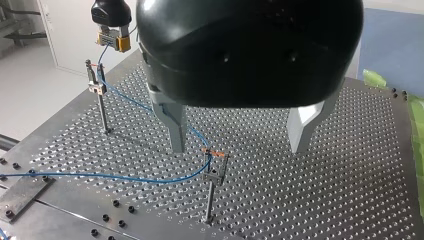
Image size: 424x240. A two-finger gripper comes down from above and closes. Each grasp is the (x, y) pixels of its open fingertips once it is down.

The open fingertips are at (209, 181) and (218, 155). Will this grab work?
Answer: Yes

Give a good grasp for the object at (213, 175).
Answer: [[191, 170], [237, 165]]

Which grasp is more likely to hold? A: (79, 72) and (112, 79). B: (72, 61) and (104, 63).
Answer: A

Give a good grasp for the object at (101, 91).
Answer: [[79, 74], [112, 76]]

